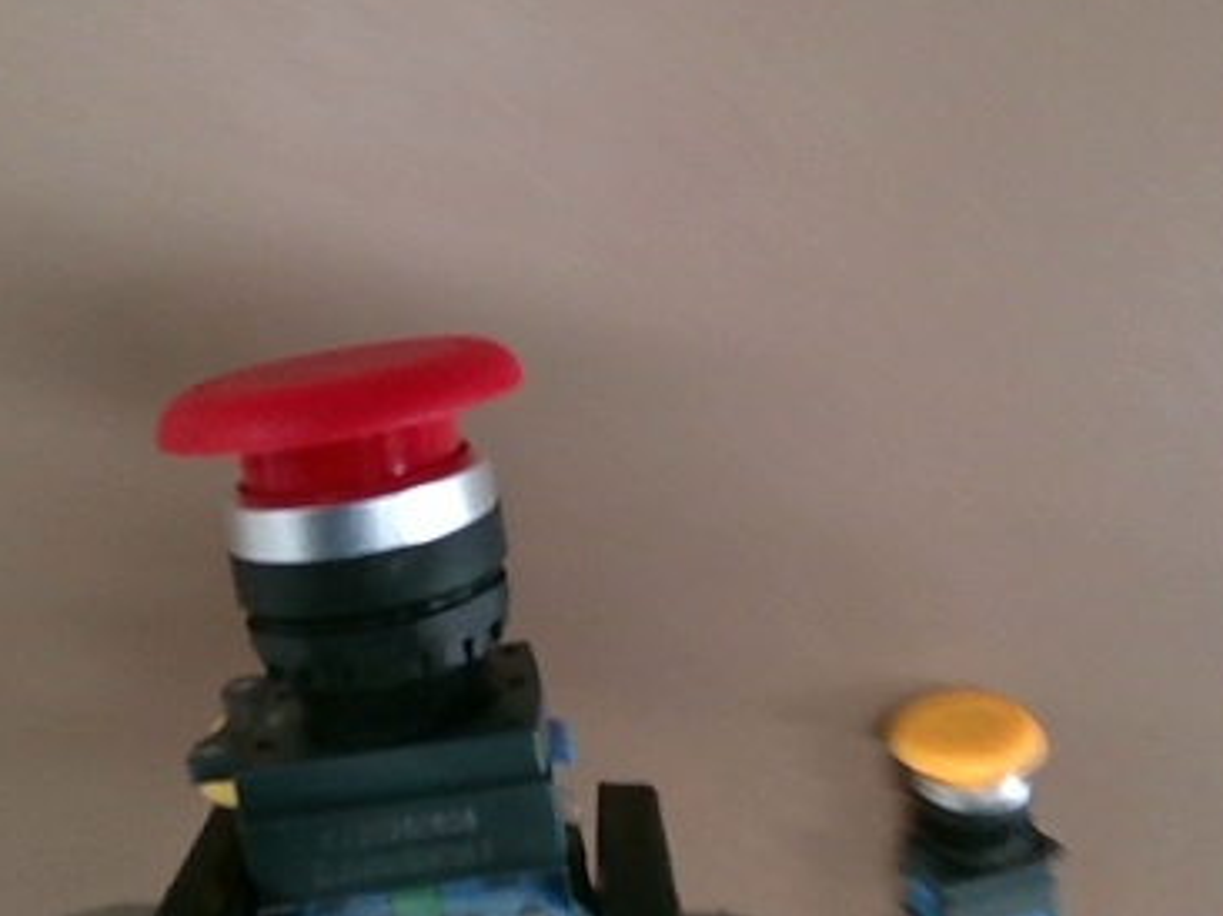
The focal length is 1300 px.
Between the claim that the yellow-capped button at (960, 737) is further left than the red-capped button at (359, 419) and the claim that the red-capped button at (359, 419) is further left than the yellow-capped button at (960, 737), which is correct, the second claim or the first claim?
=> the second claim
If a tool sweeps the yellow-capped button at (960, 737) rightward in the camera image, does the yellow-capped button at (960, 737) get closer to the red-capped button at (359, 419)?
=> no
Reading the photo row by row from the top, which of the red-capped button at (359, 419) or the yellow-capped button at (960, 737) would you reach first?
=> the red-capped button
